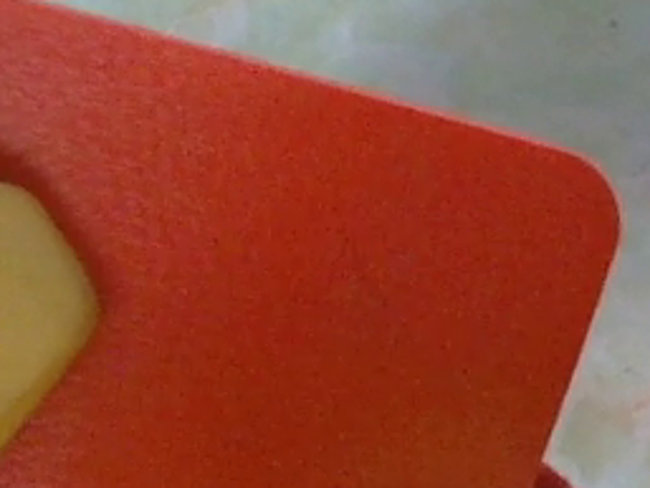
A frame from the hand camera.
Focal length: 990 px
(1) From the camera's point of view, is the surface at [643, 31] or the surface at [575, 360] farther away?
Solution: The surface at [643, 31]
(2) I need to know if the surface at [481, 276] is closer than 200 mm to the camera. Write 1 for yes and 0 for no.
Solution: 1
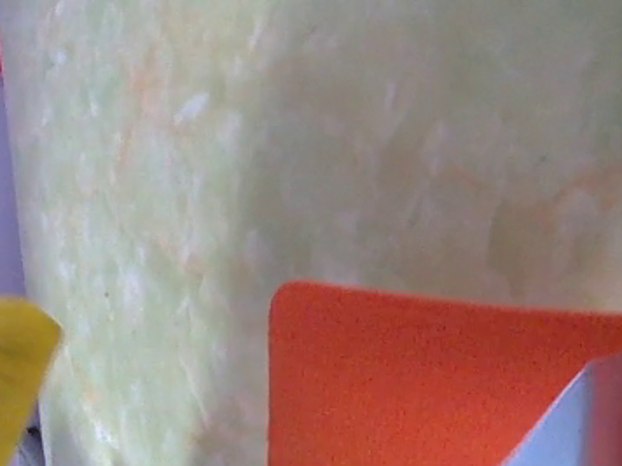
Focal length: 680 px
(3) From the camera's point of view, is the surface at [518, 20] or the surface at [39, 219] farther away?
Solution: The surface at [39, 219]
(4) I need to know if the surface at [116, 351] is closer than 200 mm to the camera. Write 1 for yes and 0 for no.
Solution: 0
